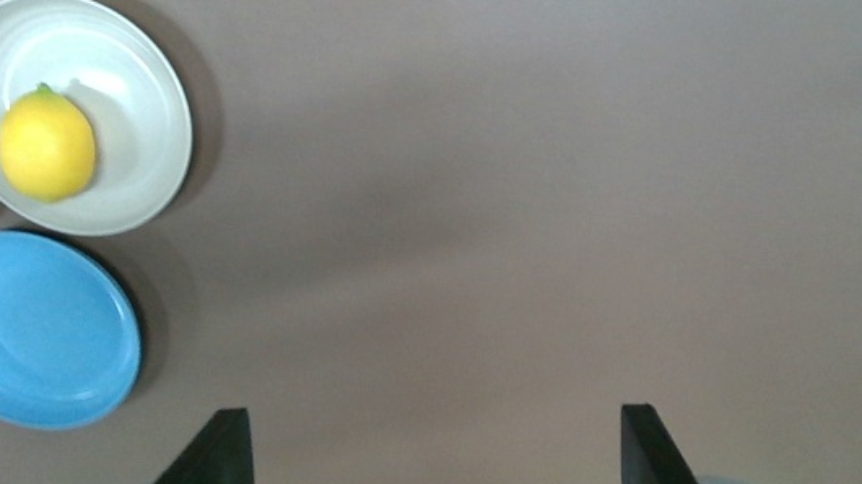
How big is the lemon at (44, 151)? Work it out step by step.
Physical span ≈ 7.6 cm
Endpoints: (11, 185), (83, 112)
Span in pixels = √((83 - 11)² + (185 - 112)²) = 103 px
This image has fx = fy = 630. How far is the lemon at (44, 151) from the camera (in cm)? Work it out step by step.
Distance = focal length · physical span / span in pixels = 630 · 7.6 / 103 = 46.5 cm
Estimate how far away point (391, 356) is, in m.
0.577
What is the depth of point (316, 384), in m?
0.589
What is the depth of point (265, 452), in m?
0.613
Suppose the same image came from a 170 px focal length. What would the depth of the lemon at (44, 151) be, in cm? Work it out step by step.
Distance = focal length · physical span / span in pixels = 170 · 7.6 / 103 = 12.5 cm
